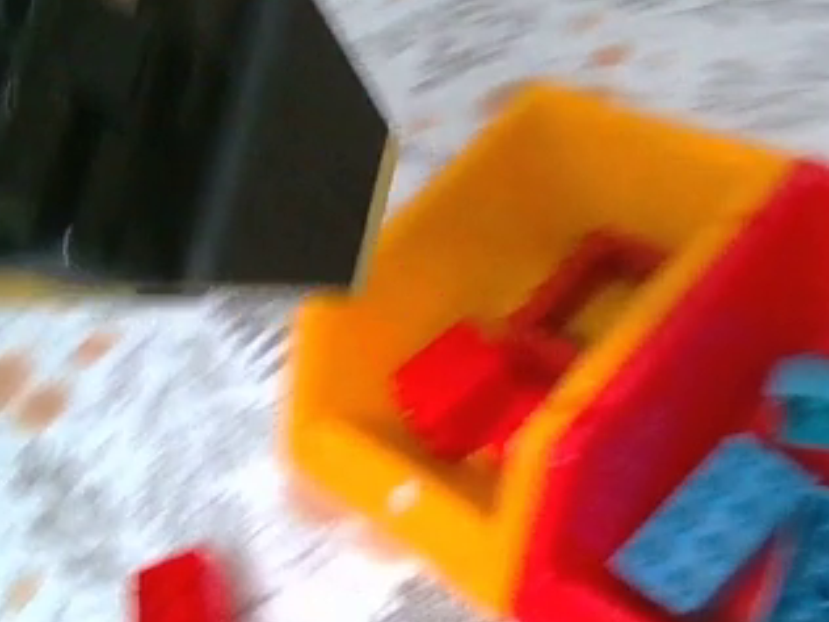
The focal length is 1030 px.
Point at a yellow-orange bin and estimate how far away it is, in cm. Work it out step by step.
Position in the image: (565, 164)
Edge pixels: (369, 517), (625, 111)
Size in pixels = sqrt((625 - 369)**2 + (517 - 111)**2) = 480 px
Real size ~ 17.7 cm
Distance = focal length * real size / size in pixels = 1030 * 17.7 / 480 = 38.0 cm
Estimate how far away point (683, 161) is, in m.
0.372
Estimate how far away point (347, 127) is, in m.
0.189
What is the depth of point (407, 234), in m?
0.383
